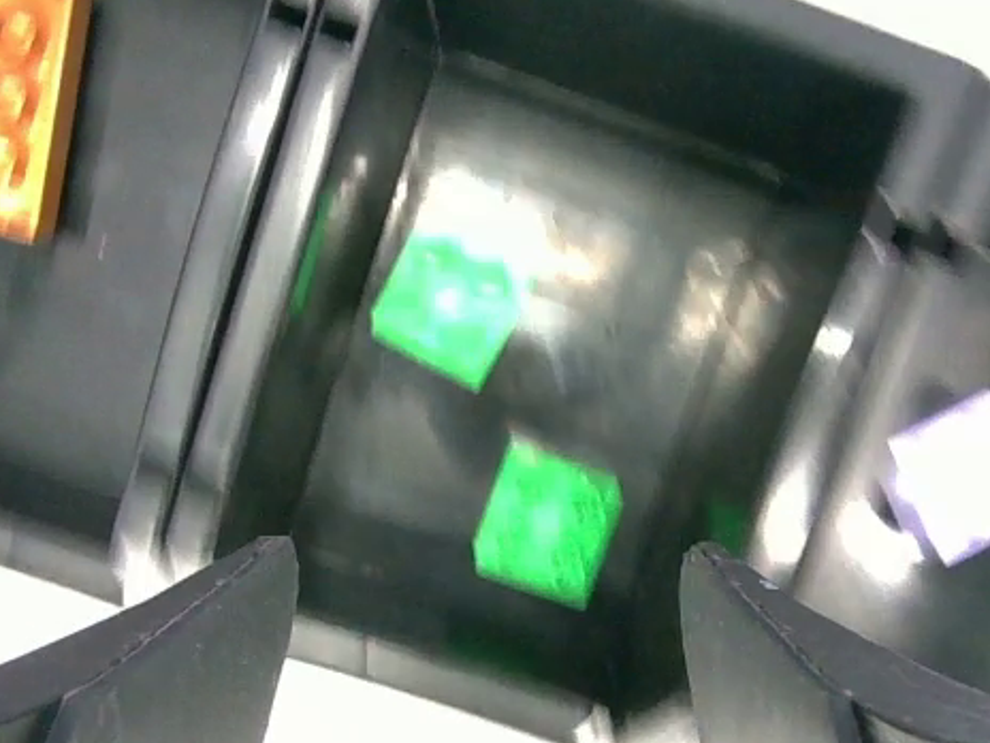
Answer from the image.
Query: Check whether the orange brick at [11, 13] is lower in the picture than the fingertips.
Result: No.
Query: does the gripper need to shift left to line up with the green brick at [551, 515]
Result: No.
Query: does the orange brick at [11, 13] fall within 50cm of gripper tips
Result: Yes.
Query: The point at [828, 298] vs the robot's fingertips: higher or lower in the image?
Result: In the image, the point at [828, 298] appears higher than the robot's fingertips.
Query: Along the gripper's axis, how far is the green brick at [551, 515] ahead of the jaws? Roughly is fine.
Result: That'd be 5cm.
